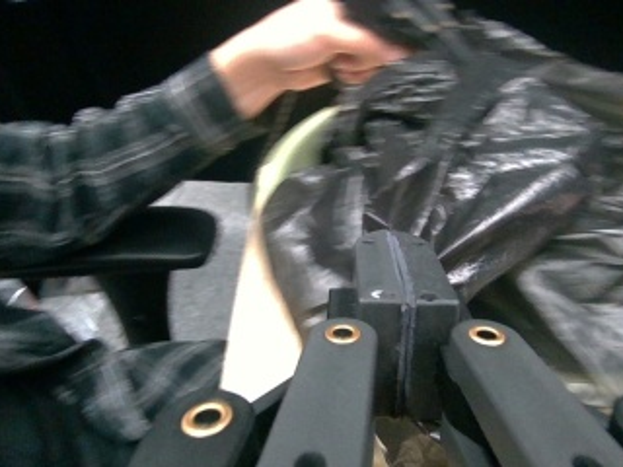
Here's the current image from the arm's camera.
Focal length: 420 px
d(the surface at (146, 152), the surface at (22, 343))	185 mm
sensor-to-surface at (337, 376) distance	62 mm
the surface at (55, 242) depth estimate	418 mm
